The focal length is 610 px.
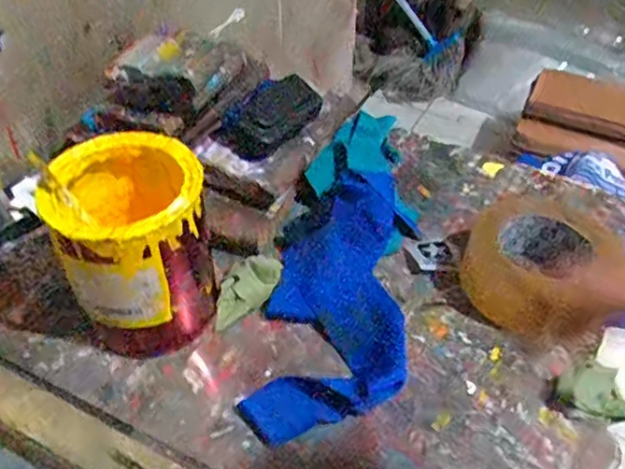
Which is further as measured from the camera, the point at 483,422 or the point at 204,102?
the point at 204,102

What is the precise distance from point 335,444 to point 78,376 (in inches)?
7.85

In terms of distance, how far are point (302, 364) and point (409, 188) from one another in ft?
0.732

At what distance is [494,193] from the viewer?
1.933 feet

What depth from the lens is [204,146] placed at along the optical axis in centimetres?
57.4

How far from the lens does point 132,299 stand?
42.6cm

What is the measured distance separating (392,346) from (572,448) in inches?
5.62

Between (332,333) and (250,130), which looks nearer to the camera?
(332,333)

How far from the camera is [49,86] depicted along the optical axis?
2.009 ft

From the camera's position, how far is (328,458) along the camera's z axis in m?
0.414

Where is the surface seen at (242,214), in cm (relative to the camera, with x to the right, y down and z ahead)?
(-6.2, -1.8, 53.5)

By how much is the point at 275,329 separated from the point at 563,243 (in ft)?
0.812

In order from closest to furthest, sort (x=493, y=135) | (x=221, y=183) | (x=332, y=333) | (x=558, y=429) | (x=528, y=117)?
(x=558, y=429), (x=332, y=333), (x=221, y=183), (x=528, y=117), (x=493, y=135)

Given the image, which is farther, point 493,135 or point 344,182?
point 493,135

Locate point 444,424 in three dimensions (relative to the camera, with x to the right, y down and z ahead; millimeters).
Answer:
(94, 136, 433)

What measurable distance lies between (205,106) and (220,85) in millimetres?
29

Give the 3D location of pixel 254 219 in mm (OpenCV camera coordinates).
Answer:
(-51, -14, 535)

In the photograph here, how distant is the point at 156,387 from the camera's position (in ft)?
1.477

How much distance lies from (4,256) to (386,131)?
1.265 feet

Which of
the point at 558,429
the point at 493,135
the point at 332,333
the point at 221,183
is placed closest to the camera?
the point at 558,429

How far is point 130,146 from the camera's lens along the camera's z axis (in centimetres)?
44.4

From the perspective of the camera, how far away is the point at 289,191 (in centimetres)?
55.5

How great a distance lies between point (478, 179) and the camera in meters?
0.607
